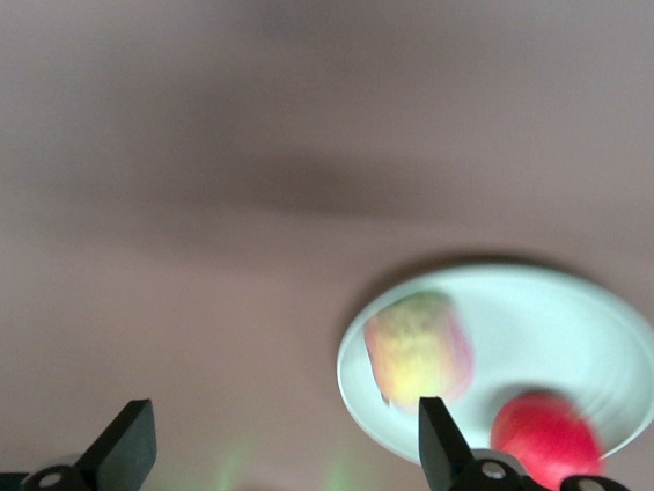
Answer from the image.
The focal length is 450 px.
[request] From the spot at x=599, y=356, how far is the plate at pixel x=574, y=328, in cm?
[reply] It's about 3.1 cm.
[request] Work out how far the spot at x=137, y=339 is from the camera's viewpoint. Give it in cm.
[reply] Around 42.9 cm.
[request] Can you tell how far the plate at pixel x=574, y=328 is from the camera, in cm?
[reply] Its depth is about 32.0 cm.
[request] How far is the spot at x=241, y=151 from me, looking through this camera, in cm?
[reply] Around 30.0 cm.
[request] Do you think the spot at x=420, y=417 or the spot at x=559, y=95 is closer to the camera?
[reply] Going with the spot at x=420, y=417.
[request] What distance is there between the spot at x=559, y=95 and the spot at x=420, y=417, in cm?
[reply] My estimate is 19.5 cm.
